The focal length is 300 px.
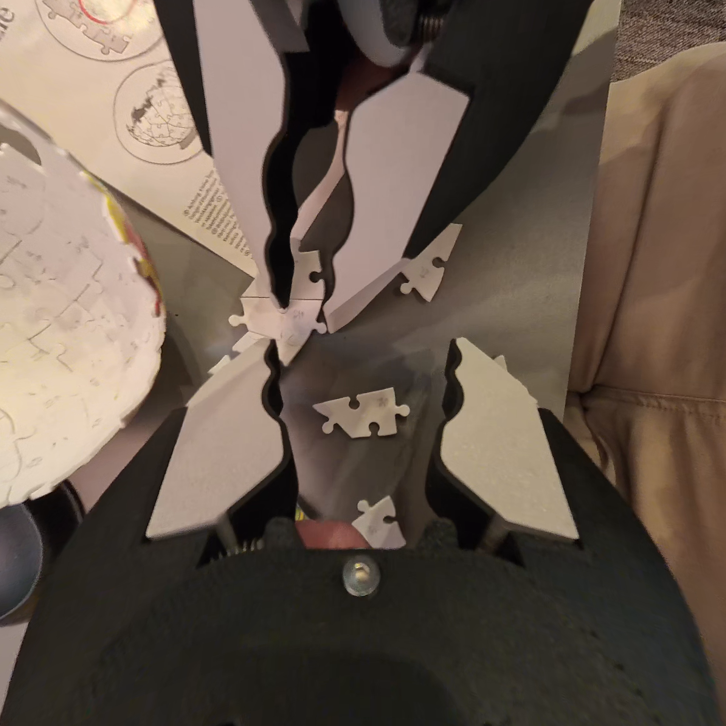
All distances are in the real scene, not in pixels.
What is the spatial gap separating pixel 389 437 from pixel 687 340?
169 millimetres

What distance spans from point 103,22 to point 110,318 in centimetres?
14.3

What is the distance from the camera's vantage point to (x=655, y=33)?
808 mm

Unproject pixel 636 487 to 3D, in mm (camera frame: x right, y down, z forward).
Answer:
(158, 72, 176)

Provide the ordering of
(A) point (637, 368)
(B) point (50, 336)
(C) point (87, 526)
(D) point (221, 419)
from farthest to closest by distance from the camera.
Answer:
(A) point (637, 368), (B) point (50, 336), (D) point (221, 419), (C) point (87, 526)

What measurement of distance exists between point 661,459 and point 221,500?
226 mm

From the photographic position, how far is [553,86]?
0.057 m

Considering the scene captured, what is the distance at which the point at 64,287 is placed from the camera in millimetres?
145

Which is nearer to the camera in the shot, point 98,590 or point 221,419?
point 98,590

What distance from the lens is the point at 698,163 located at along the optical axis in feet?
0.537

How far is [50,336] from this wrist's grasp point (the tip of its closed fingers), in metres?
0.152

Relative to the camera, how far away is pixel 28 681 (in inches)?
1.65

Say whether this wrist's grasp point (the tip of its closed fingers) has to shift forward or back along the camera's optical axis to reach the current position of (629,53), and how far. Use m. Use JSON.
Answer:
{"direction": "forward", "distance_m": 0.667}

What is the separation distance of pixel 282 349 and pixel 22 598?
0.168 metres

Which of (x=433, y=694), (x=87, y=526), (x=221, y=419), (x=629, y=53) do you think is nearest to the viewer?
(x=433, y=694)

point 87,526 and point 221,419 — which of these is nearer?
point 87,526

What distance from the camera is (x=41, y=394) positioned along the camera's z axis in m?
0.142

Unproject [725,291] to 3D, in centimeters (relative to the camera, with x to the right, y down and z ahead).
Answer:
(18.5, -3.6, 15.5)

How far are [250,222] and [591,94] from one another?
182mm

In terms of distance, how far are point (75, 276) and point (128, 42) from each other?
11.8 cm

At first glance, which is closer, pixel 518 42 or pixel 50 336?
pixel 518 42

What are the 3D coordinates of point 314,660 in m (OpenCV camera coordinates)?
(-0.006, 0.039, 0.041)

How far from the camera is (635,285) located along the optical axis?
0.587ft

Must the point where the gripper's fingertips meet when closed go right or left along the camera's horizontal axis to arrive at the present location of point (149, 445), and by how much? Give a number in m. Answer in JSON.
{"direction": "left", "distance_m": 0.054}

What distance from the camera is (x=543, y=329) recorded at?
0.513 feet

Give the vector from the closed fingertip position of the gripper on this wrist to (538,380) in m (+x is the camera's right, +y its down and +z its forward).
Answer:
(0.090, 0.019, 0.014)

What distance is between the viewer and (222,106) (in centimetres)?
8.4
